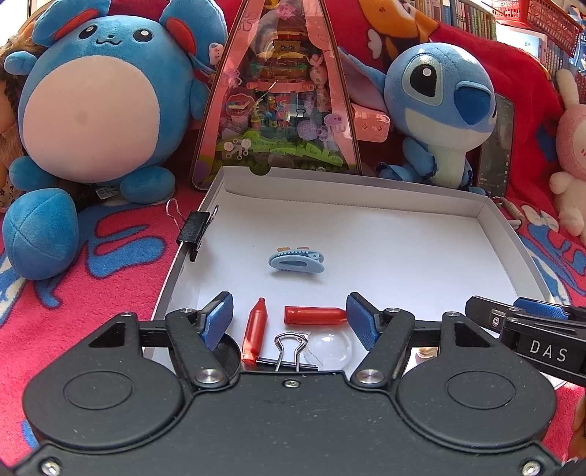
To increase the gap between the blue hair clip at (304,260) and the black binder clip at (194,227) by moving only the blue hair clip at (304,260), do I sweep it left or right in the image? right
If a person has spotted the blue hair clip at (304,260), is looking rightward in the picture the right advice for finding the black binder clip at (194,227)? no
